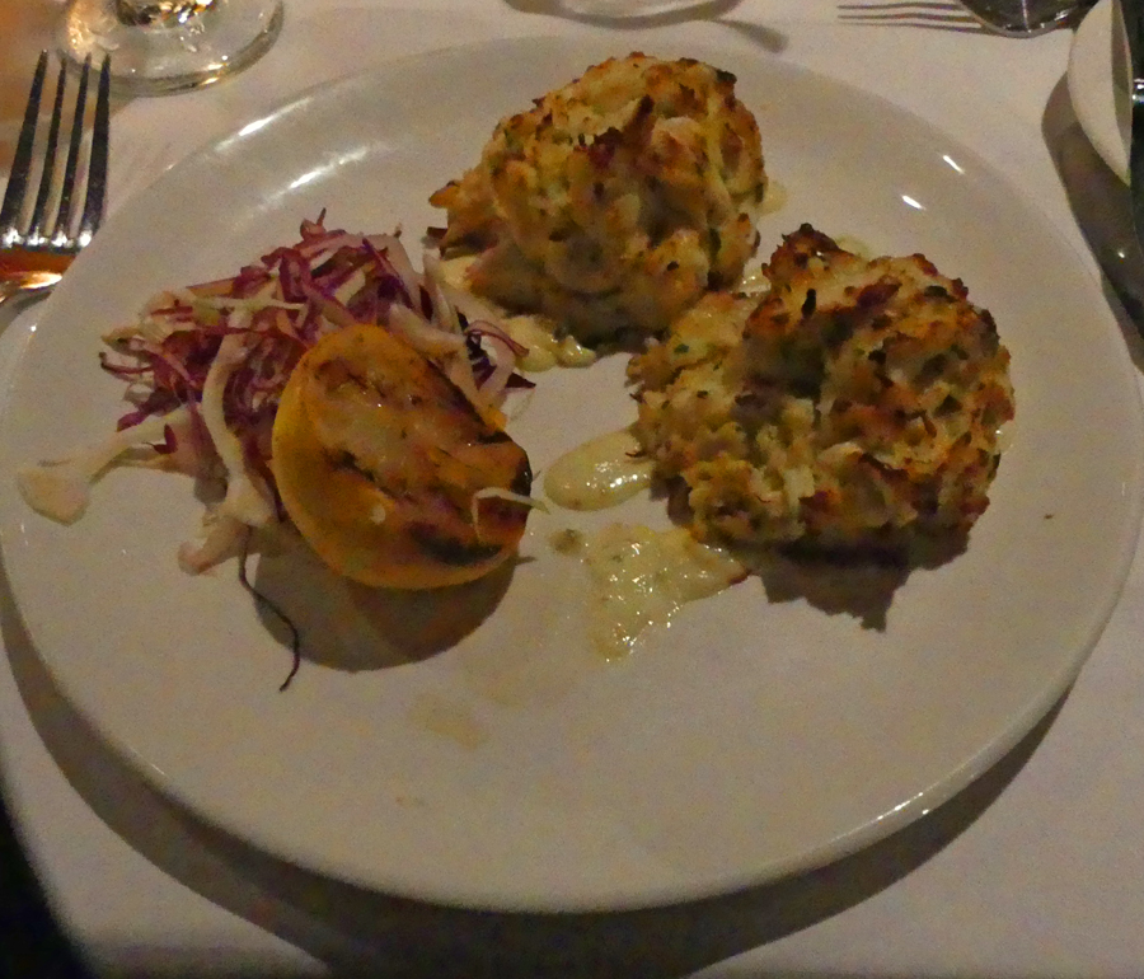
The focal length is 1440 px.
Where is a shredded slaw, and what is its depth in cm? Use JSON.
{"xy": [249, 368], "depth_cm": 34.2}
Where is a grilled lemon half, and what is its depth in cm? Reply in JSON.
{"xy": [395, 467], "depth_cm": 29.8}
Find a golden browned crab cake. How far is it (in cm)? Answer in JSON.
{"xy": [830, 404], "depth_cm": 31.0}
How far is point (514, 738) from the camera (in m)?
0.28
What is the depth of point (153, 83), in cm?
43.2
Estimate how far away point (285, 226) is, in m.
0.38
